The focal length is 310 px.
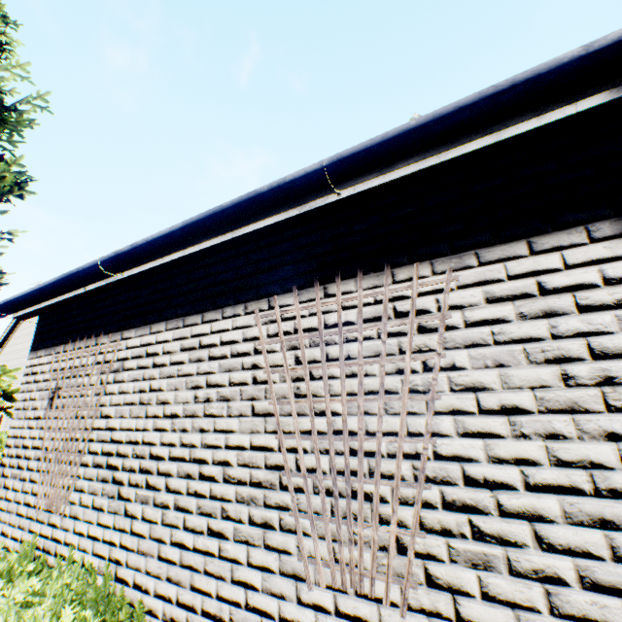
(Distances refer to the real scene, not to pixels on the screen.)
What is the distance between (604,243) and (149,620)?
12.6ft

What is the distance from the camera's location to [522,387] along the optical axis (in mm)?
1577

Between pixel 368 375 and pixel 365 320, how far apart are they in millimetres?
366

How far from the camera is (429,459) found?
1.70 metres

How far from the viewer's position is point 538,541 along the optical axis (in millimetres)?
1401

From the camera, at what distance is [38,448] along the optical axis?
375 centimetres

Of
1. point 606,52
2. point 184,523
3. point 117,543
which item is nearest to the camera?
point 606,52

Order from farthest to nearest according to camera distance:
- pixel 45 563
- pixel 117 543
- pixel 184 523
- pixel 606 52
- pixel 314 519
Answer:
pixel 45 563 > pixel 117 543 > pixel 184 523 > pixel 314 519 > pixel 606 52

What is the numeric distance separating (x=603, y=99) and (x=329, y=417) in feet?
7.48

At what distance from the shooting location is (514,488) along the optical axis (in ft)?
4.89

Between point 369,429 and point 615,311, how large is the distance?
137 cm

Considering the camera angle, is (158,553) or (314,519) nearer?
(314,519)

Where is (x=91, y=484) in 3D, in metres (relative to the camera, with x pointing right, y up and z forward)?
(-2.16, -1.71, 3.07)

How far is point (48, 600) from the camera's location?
7.12 feet

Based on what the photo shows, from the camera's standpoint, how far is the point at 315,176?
2.09 meters

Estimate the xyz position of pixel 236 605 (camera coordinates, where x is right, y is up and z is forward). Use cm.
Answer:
(-48, -191, 202)

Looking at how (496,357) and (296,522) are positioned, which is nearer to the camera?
(496,357)

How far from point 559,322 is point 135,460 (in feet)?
11.2

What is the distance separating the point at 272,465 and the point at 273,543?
0.46 m

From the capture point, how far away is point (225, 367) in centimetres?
260

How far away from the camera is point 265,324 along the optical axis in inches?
98.8

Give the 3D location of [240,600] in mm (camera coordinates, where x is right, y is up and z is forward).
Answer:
(-457, -1874, 2016)
